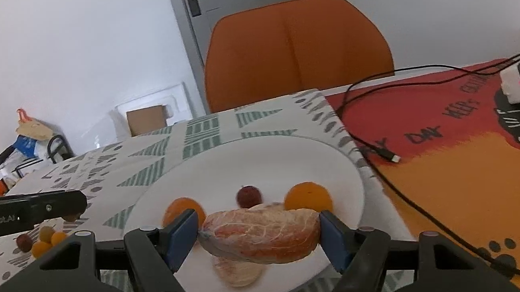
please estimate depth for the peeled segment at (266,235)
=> 11.4 centimeters
